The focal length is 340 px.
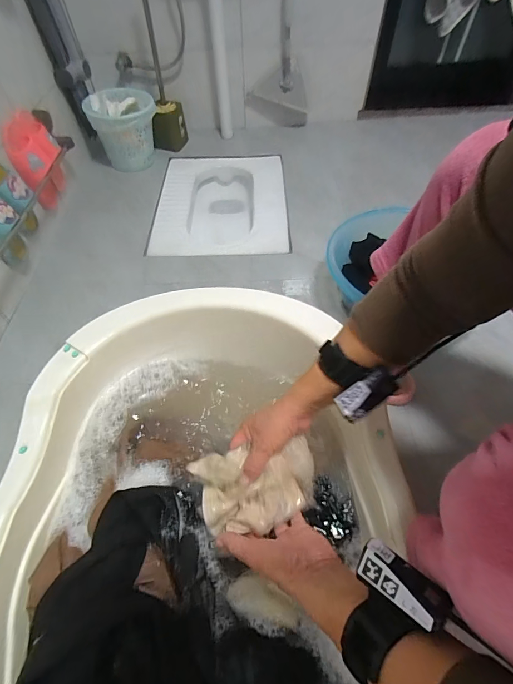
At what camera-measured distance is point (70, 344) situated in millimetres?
555

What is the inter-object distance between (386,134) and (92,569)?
63.19 inches

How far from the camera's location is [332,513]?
0.49 metres

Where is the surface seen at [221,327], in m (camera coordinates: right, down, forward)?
(-0.065, -0.030, 0.624)

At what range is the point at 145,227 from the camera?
3.620 feet

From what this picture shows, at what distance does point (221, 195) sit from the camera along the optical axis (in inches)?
52.05

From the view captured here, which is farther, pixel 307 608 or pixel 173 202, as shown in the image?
pixel 173 202

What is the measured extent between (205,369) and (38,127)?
842 millimetres

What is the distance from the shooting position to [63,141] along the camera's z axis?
98.6 cm

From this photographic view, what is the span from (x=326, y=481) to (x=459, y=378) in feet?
1.35

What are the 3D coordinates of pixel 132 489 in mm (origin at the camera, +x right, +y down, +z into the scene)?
(-177, 204, 498)

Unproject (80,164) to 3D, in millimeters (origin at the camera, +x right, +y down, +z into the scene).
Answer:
(-587, -597, 1093)

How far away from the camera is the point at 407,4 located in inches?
47.74

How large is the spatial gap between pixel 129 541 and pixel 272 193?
42.29 inches

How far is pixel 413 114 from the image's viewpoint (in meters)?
1.38

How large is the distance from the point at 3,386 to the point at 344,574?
779mm

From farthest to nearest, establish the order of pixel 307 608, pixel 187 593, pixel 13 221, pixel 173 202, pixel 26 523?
pixel 173 202
pixel 13 221
pixel 26 523
pixel 187 593
pixel 307 608

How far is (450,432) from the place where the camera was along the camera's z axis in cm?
68.8

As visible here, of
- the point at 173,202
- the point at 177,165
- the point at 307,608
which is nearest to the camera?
the point at 307,608

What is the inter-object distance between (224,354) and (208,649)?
0.41 meters

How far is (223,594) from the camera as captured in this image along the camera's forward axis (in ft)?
1.48

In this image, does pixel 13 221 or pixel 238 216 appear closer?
pixel 13 221
